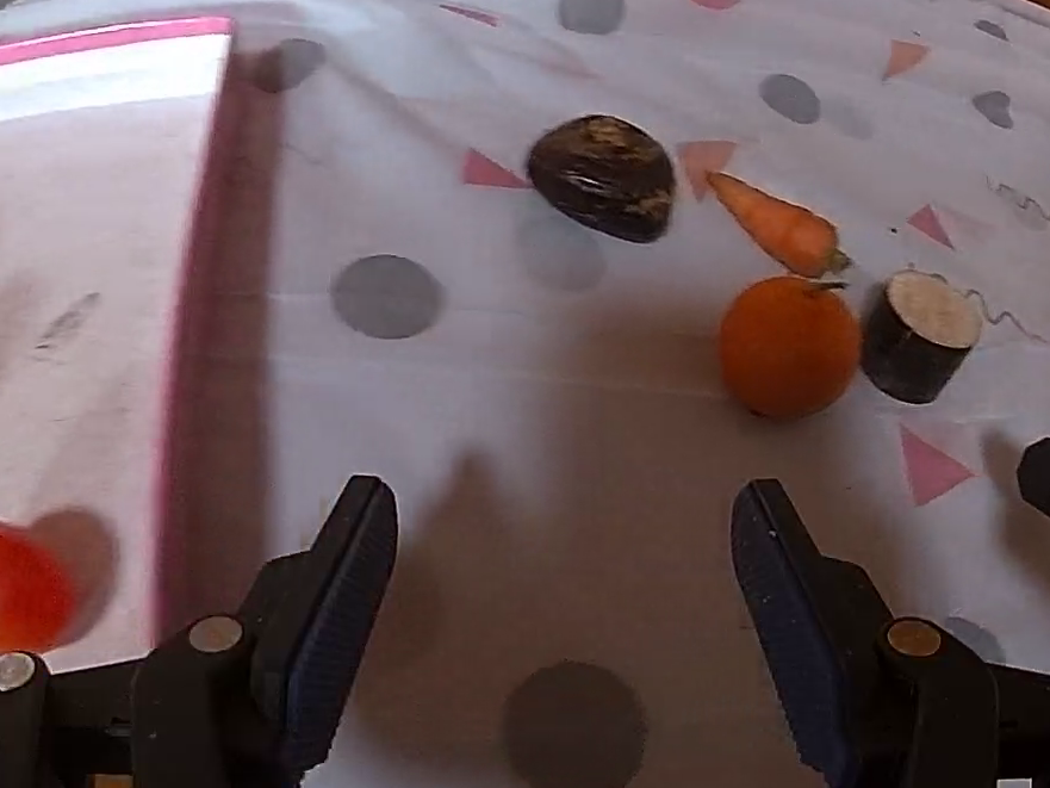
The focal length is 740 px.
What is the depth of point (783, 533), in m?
0.10
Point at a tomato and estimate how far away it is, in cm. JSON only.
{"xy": [7, 588], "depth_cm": 10.4}
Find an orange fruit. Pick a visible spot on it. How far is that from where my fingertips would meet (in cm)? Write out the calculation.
Where the fingertips would meet: pixel (559, 487), depth ≈ 13.1 cm
Orange fruit: pixel (789, 334), depth ≈ 18.1 cm
Forward = object depth - fingertip depth = 18.1 - 13.1 = 5.0 cm
Right of the fingertips ≈ 5.9 cm
Down from the fingertips ≈ -2.5 cm
Total distance = sqrt(forward^2 + right^2 + down^2) = sqrt(5.0^2 + 5.9^2 + (-2.5)^2) = 8.1 cm
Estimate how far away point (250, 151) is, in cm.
22.5
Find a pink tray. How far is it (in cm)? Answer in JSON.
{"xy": [14, 194], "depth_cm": 19.6}
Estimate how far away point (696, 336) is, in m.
0.21
